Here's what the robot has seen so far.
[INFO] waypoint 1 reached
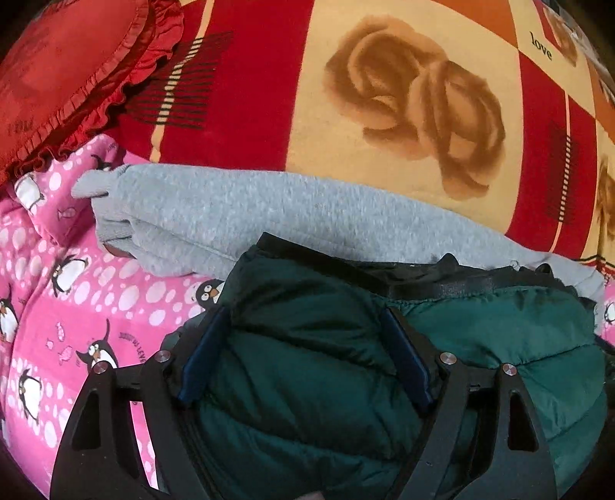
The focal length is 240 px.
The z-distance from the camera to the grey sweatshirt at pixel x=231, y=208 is 15 centimetres.
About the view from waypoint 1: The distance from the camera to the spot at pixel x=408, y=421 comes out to 8 centimetres.
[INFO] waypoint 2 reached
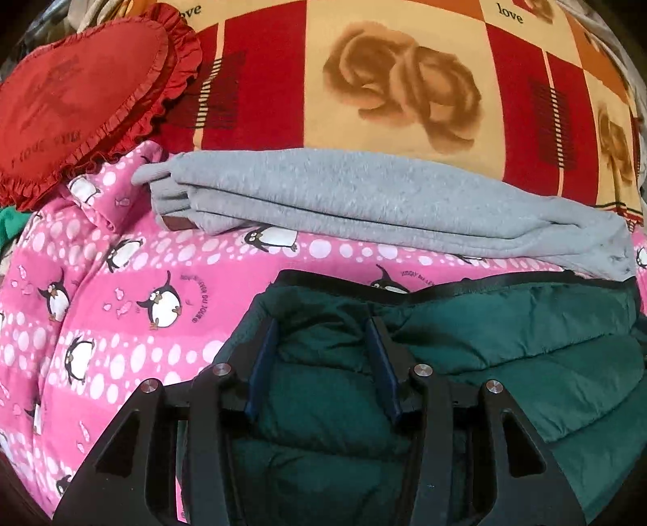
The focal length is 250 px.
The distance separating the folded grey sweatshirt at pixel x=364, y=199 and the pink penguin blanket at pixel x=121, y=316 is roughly 25 centimetres.
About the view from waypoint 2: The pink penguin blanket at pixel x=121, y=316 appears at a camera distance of 17 centimetres.
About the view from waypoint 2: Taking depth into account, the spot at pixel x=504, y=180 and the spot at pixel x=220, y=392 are 37 centimetres apart.
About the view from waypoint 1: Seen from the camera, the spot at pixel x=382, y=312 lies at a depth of 11 centimetres.
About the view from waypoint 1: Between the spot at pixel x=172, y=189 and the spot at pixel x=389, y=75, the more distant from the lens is the spot at pixel x=389, y=75.
